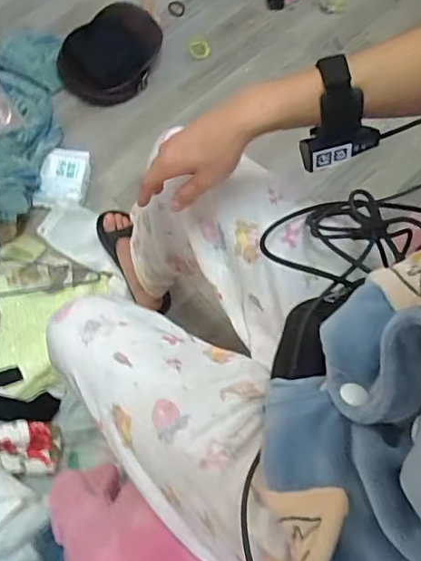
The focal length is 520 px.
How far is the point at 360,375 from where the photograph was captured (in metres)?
0.397

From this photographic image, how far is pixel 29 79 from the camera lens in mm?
1180

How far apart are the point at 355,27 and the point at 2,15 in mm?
891

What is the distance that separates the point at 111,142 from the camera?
1246 millimetres

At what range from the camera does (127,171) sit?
3.634 ft

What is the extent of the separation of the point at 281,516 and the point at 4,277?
31.78 inches

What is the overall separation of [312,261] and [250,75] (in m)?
0.820

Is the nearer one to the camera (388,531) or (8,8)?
(388,531)

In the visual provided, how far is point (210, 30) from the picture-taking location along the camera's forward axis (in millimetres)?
1243

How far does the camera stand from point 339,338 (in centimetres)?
40.3

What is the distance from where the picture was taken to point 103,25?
1188 mm

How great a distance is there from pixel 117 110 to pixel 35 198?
29.8 centimetres

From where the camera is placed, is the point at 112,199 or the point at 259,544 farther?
the point at 112,199

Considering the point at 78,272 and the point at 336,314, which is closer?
the point at 336,314

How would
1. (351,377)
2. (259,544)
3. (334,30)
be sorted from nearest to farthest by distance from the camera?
(351,377) < (259,544) < (334,30)

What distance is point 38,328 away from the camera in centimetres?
92.1

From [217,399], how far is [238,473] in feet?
0.256

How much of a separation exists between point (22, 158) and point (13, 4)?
1.728ft

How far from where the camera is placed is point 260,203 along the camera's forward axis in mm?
600

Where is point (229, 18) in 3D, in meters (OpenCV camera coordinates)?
(0.043, -0.621, 1.255)

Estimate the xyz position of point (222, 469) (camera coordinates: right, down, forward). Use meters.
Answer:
(0.011, 0.175, 0.478)

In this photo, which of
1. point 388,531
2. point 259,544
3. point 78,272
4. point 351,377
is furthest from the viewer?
point 78,272

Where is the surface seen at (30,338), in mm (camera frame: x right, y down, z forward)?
(-319, 103, 909)
